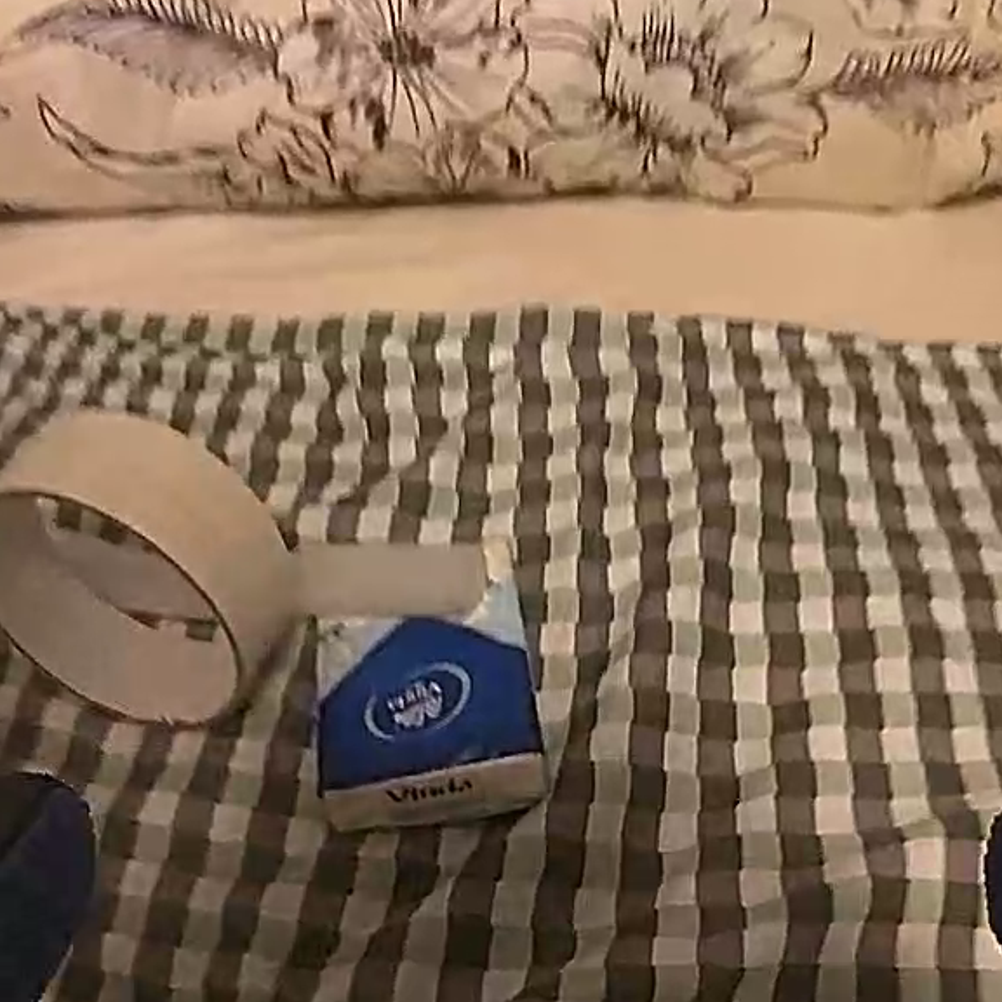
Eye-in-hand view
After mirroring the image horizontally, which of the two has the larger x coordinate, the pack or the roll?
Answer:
the roll
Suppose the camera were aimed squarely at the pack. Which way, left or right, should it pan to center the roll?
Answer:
left
